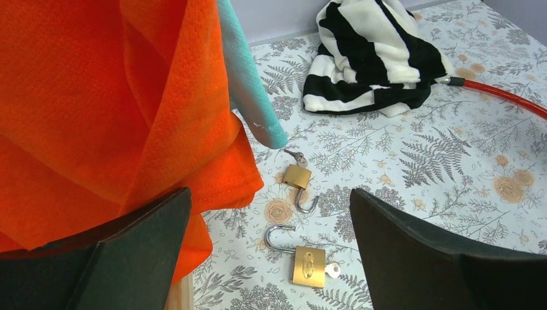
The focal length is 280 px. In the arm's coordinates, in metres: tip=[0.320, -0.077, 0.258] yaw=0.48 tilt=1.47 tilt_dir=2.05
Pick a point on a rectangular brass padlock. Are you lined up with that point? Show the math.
Rectangular brass padlock: at (297, 177)
Spot straight below the gripper: (270, 281)
Offset right in the picture ≈ 0.039 m
Offset up in the picture ≈ 0.144 m
Picture right, in the arm's axes = (cos(yaw), sin(yaw)) = (cos(0.48), sin(0.48)) = (0.887, 0.462)
Picture up, in the arm's axes = (-sin(yaw), cos(yaw)) = (-0.462, 0.887)
Move = offset right × picture right + offset up × picture up = 0.039 × (0.887, 0.462) + 0.144 × (-0.462, 0.887) = (-0.032, 0.146) m
Target = tip + move = (0.320, -0.077) + (-0.032, 0.146) = (0.288, 0.069) m
Distance to move = √((-0.032)² + 0.146²) = 0.149 m
Lined up (within 0.02 m)? 0.149 ≥ 0.02, so no
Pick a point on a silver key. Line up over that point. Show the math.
Silver key: at (333, 268)
Spot straight below the gripper: (270, 281)
Offset right in the picture ≈ 0.082 m
Offset up in the picture ≈ 0.016 m
Picture right, in the arm's axes = (cos(yaw), sin(yaw)) = (cos(0.48), sin(0.48)) = (0.887, 0.462)
Picture up, in the arm's axes = (-sin(yaw), cos(yaw)) = (-0.462, 0.887)
Move = offset right × picture right + offset up × picture up = 0.082 × (0.887, 0.462) + 0.016 × (-0.462, 0.887) = (0.065, 0.052) m
Target = tip + move = (0.320, -0.077) + (0.065, 0.052) = (0.385, -0.025) m
Distance to move = √(0.065² + 0.052²) = 0.083 m
Lined up before the move (within 0.02 m)? 0.083 ≥ 0.02, so no
